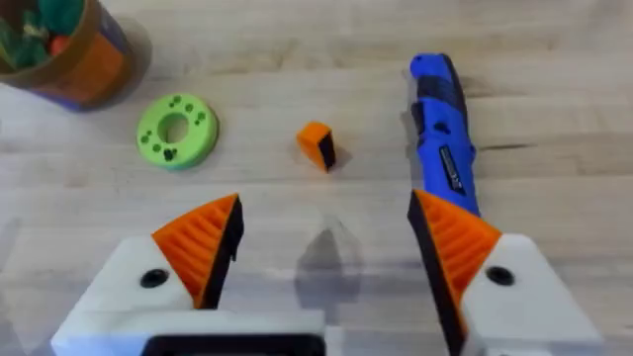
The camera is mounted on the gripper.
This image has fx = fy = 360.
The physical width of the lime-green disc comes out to 9.0 cm.
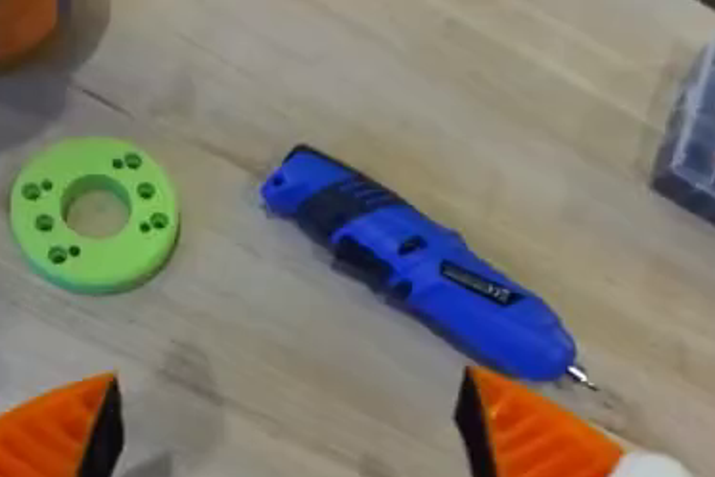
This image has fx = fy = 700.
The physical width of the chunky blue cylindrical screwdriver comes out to 5.1 cm.
